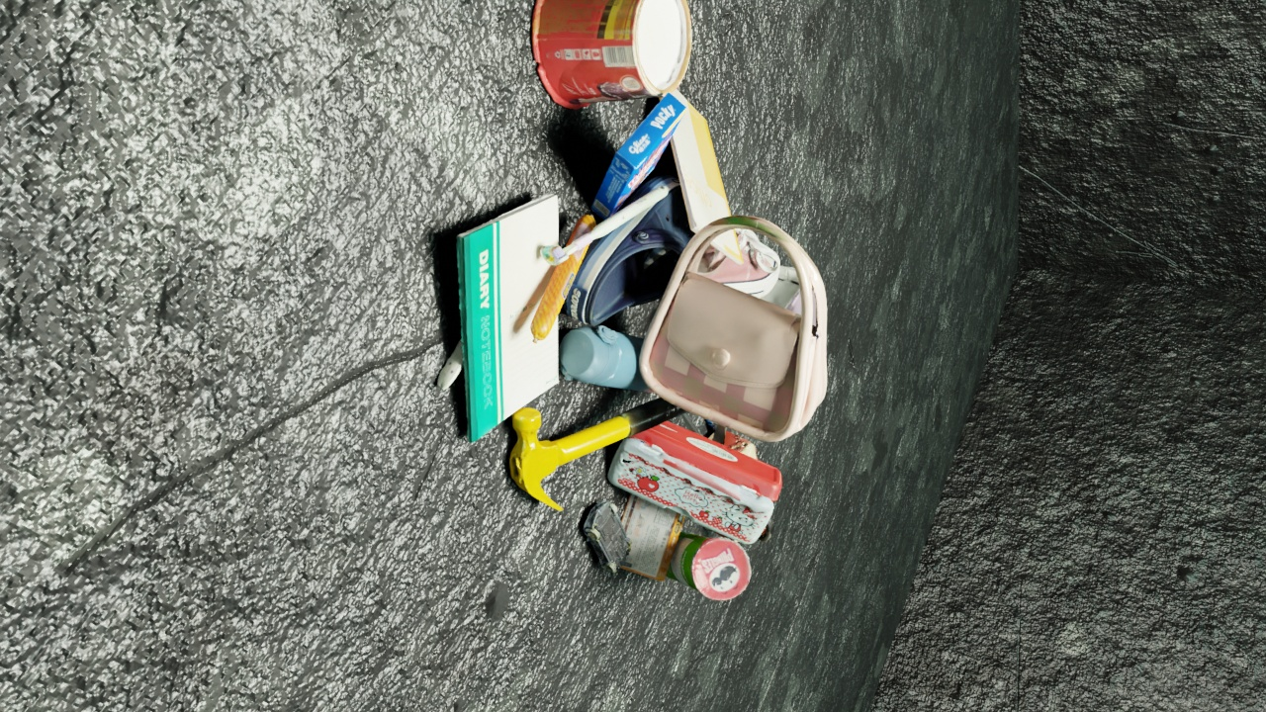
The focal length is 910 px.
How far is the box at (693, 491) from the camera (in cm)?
111.5
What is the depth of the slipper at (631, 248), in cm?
100.1
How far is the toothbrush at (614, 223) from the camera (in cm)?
92.7
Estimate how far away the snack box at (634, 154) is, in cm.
92.3
